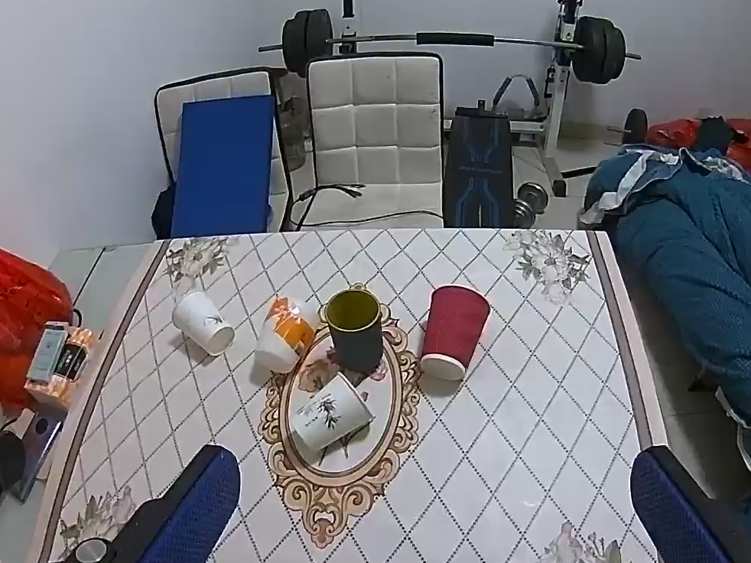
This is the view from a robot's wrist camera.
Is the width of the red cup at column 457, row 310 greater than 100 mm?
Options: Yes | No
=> No
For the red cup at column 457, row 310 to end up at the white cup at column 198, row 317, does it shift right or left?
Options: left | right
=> left
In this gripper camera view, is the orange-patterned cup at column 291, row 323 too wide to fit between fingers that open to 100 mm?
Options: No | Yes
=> No
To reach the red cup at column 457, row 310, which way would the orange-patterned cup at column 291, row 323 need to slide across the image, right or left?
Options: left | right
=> right
